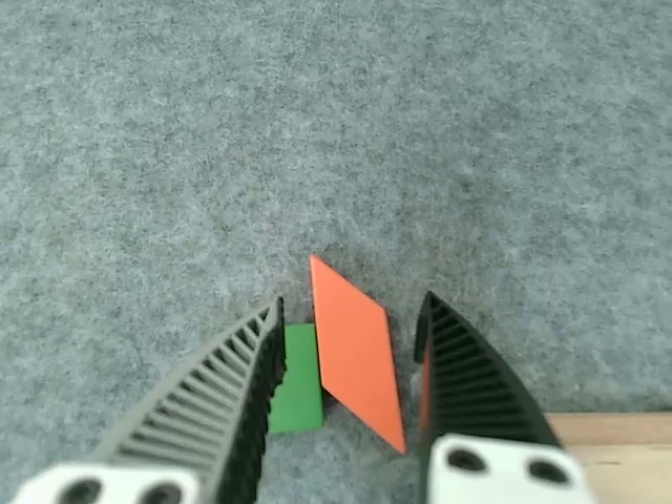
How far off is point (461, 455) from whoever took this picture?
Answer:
7.7 cm
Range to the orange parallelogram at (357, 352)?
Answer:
16.3 cm
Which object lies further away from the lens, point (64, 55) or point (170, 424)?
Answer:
point (64, 55)
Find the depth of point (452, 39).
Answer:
21.5 cm
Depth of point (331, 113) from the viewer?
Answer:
20.2 cm
